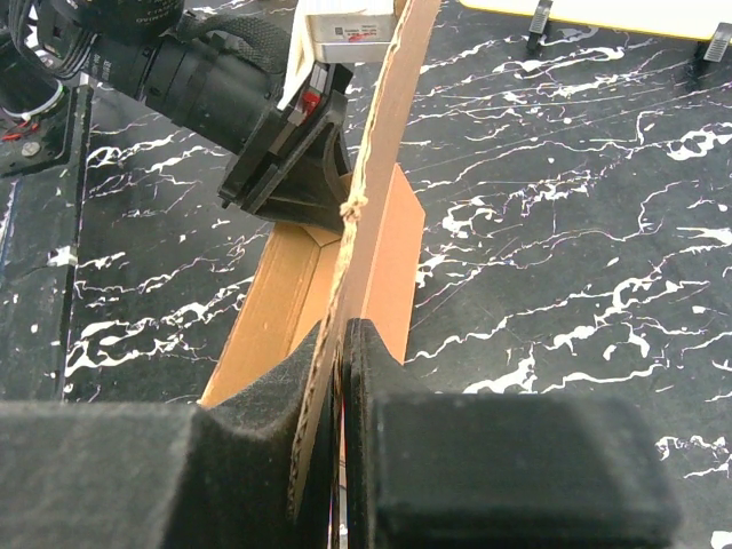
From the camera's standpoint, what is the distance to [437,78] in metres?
0.437

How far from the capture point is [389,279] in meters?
0.239

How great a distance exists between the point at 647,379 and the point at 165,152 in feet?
1.467

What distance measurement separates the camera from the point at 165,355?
33.2 centimetres

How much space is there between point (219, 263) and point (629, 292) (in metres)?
0.306

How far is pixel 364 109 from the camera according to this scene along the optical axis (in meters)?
0.429

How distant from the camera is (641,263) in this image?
315mm

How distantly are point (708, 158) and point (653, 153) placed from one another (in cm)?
3.9

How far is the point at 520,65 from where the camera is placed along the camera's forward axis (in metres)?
0.429

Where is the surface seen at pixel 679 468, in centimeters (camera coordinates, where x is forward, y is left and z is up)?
(3.1, -2.2, -1.3)

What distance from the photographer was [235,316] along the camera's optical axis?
33.9 centimetres

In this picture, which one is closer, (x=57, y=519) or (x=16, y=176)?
(x=57, y=519)

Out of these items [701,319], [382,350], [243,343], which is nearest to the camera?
[382,350]

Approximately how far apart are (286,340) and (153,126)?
312 millimetres

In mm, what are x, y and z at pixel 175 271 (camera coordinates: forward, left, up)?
(367, 157, 6)

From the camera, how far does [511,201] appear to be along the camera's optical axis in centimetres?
35.5

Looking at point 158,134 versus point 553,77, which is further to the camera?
point 158,134

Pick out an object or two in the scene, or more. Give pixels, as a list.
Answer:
- raised panel (383, 148)
